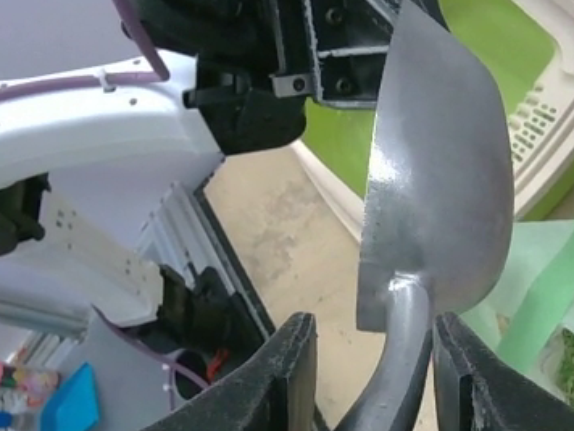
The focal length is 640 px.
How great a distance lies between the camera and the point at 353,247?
723 millimetres

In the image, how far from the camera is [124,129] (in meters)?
0.43

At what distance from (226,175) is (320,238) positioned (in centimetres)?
24.7

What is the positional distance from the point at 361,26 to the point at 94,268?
41.7cm

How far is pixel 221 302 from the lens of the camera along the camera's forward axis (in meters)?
0.84

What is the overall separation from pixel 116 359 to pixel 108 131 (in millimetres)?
636

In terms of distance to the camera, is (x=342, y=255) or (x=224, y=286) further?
(x=224, y=286)

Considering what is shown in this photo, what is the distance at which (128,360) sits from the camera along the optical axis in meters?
0.96

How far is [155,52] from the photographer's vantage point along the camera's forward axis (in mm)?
384

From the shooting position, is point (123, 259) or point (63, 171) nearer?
point (123, 259)

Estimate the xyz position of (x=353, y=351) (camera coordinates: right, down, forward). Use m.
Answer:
(0.072, 0.145, 0.672)

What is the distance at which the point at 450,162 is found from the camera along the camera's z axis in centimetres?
19.7

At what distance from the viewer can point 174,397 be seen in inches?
33.48

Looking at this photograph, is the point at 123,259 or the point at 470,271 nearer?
the point at 470,271

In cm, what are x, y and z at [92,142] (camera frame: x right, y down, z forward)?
(-12.6, -4.7, 44.2)

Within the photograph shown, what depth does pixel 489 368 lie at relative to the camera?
0.326ft

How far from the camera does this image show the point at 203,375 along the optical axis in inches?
32.53

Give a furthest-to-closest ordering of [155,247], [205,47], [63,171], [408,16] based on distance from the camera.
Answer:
[155,247] > [63,171] > [205,47] > [408,16]

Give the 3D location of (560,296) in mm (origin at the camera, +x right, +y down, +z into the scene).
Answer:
(116, 34, 256)

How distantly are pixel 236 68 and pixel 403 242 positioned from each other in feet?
0.78

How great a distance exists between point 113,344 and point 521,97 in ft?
2.33

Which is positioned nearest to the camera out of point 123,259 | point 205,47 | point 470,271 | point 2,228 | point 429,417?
point 470,271

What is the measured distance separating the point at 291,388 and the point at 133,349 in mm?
911
